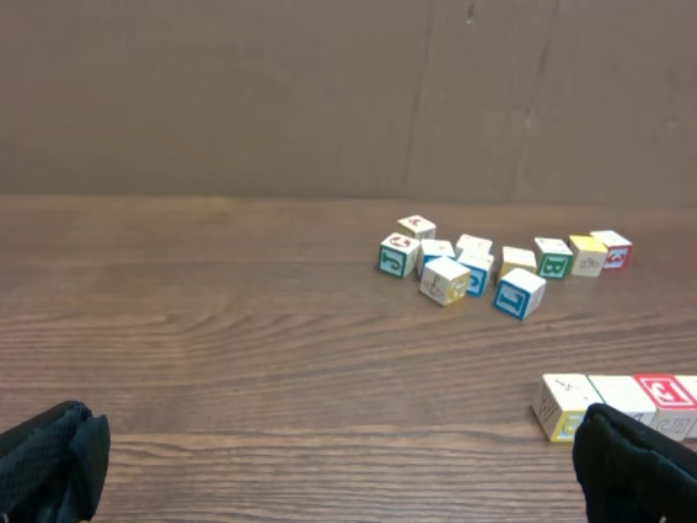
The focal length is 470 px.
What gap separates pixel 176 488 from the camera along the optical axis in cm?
25.3

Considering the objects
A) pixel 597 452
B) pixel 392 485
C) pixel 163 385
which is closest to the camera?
pixel 597 452

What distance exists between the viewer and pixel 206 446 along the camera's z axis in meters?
0.279

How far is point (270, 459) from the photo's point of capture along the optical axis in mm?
275

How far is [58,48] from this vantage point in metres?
0.512

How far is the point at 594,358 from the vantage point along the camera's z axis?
1.246 feet

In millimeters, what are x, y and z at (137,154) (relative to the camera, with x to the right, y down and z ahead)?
(-266, -134, 580)

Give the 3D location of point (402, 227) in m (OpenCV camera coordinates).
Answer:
(0.056, -0.035, 0.495)

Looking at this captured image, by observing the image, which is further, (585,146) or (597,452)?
(585,146)

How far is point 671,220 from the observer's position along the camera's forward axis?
2.097 ft

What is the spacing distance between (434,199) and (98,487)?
59.2cm

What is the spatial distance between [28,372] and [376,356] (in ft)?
0.818

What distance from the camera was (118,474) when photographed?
0.257 metres

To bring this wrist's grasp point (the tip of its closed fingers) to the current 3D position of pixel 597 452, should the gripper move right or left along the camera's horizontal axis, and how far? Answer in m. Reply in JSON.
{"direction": "right", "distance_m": 0.052}

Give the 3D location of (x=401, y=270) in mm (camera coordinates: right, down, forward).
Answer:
(50, 9, 458)

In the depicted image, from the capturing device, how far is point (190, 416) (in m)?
0.297

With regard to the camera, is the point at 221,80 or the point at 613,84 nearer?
the point at 221,80

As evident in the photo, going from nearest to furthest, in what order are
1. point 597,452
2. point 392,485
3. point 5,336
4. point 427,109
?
point 597,452, point 392,485, point 5,336, point 427,109

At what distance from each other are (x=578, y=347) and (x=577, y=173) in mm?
338

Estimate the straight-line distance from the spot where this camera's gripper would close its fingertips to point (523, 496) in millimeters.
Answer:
227

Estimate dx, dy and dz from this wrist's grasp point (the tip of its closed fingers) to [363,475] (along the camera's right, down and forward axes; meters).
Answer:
(0.014, 0.090, 0.177)

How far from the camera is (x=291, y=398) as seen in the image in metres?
0.318

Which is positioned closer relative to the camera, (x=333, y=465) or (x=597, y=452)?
(x=597, y=452)

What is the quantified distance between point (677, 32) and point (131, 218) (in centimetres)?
67.2

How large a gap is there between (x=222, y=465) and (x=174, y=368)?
3.62 inches

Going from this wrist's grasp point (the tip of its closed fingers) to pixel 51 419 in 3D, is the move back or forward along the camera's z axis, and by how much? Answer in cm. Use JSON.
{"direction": "back", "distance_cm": 1.7}

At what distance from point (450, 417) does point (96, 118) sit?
0.522m
